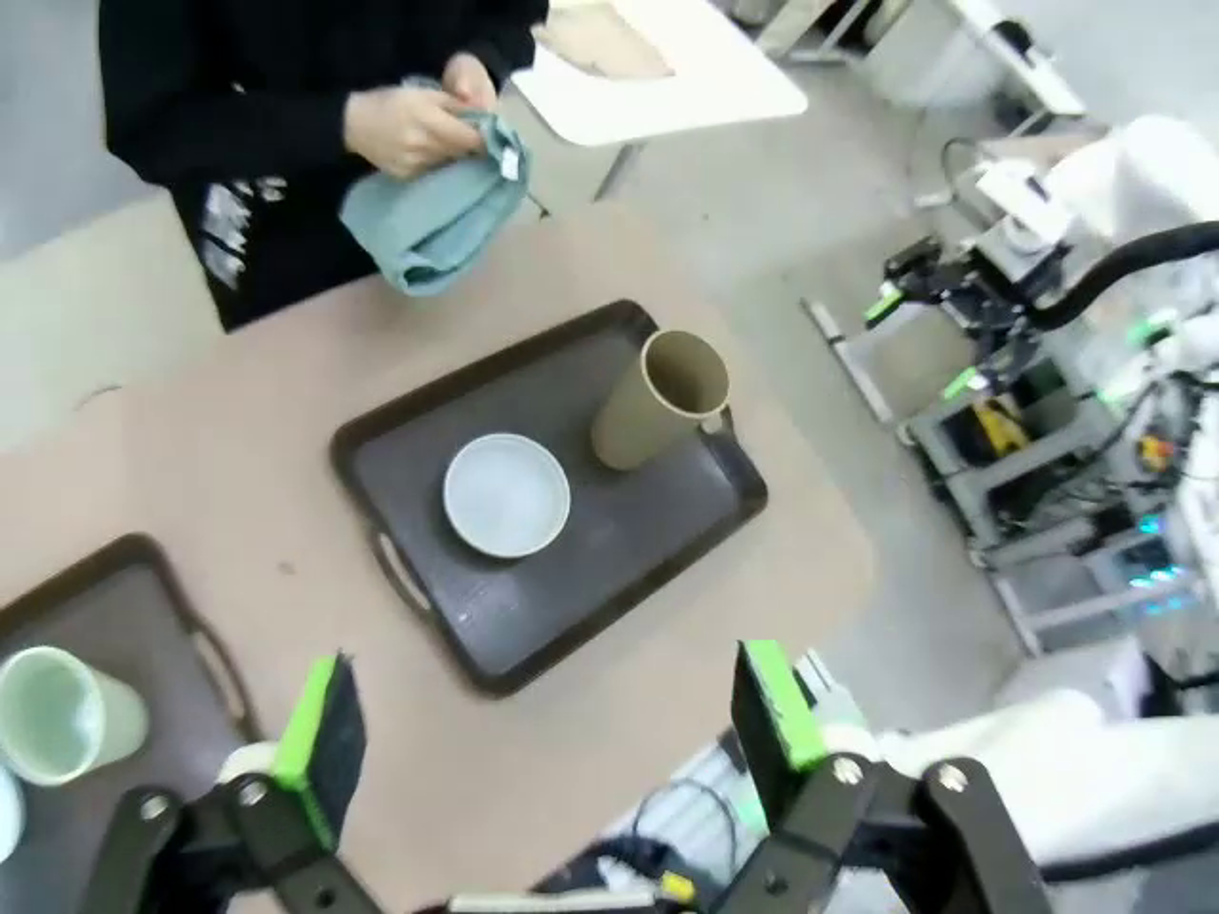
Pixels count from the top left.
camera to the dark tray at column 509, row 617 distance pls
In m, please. 0.621 m
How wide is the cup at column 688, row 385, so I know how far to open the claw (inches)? 3.1 in
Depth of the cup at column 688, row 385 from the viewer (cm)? 64.3 cm
